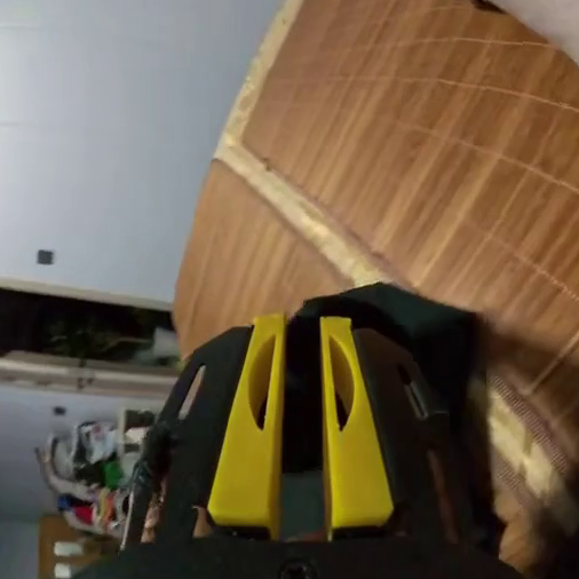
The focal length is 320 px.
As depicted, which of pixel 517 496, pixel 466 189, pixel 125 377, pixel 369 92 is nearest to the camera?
pixel 517 496

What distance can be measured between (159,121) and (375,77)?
1.734m

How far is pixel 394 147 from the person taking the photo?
1.390 feet

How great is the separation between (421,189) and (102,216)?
2.285m

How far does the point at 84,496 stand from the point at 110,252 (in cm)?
274.3

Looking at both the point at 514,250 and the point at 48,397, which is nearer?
the point at 514,250

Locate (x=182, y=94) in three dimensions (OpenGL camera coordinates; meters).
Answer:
(-0.651, 1.196, -1.718)

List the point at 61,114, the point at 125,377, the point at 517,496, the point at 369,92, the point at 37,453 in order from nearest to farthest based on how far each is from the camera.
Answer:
1. the point at 517,496
2. the point at 369,92
3. the point at 61,114
4. the point at 125,377
5. the point at 37,453

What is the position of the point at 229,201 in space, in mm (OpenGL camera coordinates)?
(-221, 324, -1154)

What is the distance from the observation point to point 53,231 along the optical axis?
2.005 meters

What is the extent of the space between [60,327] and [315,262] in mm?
4090

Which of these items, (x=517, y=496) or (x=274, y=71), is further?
(x=274, y=71)

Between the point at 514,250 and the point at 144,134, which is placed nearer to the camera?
the point at 514,250

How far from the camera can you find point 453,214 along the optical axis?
12.65 inches

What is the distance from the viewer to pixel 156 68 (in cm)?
157.6

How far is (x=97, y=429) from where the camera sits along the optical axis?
2.893 metres

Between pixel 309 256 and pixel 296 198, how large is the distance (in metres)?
0.160

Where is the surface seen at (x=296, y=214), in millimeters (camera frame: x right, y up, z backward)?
(14, 156, -657)

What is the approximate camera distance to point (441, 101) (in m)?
0.357

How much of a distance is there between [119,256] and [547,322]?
258.6 centimetres

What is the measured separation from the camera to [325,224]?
0.552 meters

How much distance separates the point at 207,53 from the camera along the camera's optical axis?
5.263ft

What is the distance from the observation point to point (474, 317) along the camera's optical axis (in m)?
0.279
